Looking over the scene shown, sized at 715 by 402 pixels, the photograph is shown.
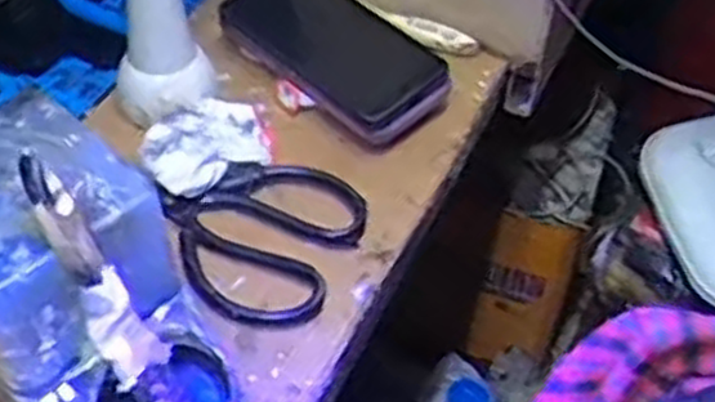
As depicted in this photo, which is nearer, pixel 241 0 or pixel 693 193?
pixel 241 0

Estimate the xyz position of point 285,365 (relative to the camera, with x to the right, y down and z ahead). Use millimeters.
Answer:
(-39, 90, 513)

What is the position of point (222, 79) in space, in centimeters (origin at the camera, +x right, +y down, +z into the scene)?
(-9.5, -8.5, 65.9)

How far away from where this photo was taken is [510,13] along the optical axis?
669 mm

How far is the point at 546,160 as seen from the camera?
1.11 meters

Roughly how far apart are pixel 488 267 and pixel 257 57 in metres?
0.56

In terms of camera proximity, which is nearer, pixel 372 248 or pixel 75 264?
pixel 75 264

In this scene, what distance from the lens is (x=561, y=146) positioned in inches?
43.51

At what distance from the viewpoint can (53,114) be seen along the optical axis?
18.65 inches

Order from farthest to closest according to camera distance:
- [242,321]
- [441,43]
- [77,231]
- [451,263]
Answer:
[451,263], [441,43], [242,321], [77,231]

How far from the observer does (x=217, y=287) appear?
54.7 cm

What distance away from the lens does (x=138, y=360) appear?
42.0 centimetres

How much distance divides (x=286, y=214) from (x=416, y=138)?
0.356 ft

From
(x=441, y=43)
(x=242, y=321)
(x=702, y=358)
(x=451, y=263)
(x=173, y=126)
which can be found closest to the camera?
(x=702, y=358)

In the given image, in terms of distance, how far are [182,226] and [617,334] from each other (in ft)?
1.14

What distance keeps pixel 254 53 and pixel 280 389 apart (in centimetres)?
26.3

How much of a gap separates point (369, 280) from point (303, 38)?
0.756 feet

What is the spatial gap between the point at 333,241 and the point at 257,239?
46 millimetres

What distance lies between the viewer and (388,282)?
563 mm

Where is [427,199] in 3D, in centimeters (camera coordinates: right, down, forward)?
(4.4, -0.1, 60.0)

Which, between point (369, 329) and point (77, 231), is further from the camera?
point (369, 329)

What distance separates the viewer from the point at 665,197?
2.609ft

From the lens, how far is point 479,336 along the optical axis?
48.10 inches
